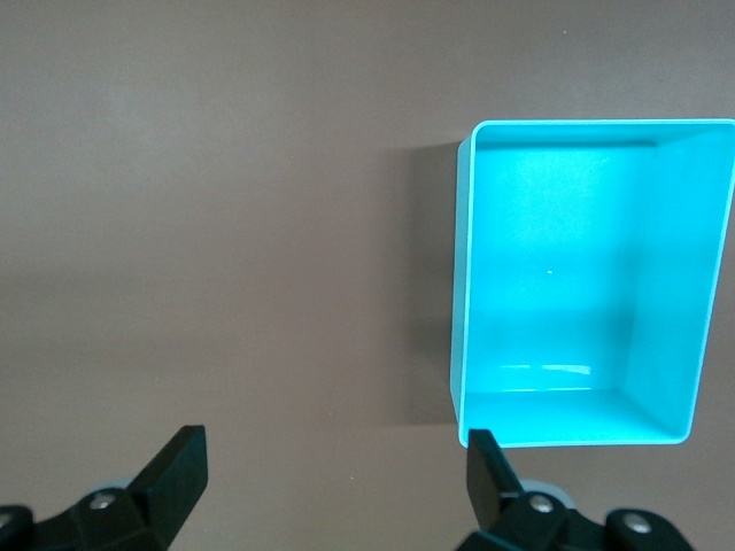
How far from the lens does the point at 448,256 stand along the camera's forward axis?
51.2 centimetres

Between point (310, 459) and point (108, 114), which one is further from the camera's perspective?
point (310, 459)

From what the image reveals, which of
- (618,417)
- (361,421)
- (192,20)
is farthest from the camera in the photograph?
(361,421)

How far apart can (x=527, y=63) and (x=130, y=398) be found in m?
0.60

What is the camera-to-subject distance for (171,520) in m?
0.12

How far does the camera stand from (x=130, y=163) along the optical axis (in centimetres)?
48.3

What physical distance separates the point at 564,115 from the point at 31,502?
0.81 m

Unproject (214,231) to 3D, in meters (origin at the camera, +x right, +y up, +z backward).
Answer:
(-0.176, 0.052, -0.501)

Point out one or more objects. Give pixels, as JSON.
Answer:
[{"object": "bin", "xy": [459, 287]}]

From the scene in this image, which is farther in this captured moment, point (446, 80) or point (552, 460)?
point (552, 460)

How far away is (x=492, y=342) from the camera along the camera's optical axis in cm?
53.6

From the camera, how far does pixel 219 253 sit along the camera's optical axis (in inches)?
19.96

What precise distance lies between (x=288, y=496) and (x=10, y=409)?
36.3 cm

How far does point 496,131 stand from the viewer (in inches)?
16.72

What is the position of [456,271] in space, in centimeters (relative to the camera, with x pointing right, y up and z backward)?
(9.6, 0.6, -49.8)

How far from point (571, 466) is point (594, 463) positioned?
0.100 ft

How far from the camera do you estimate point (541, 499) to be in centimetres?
10.3

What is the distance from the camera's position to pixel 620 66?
18.45 inches
